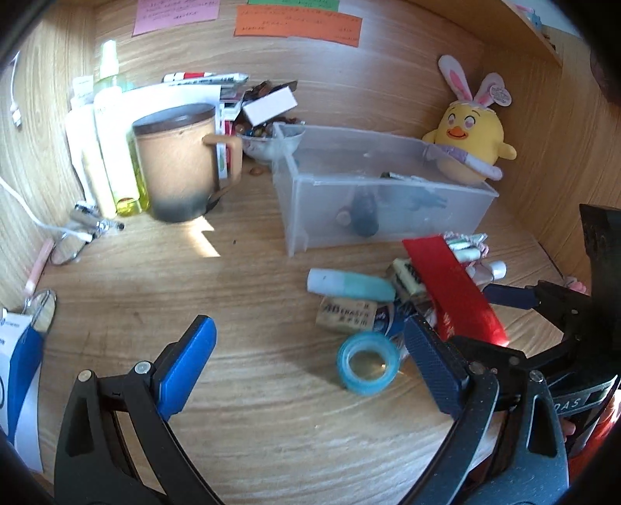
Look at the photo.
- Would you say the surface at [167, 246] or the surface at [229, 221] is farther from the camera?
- the surface at [229, 221]
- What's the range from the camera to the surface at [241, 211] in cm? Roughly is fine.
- 26 centimeters
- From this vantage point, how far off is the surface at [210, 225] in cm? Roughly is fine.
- 23 centimeters
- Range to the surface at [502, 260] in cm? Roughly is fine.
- 25 centimeters
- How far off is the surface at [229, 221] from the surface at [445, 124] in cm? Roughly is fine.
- 44 centimeters
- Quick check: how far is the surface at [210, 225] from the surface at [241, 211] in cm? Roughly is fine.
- 4 centimeters
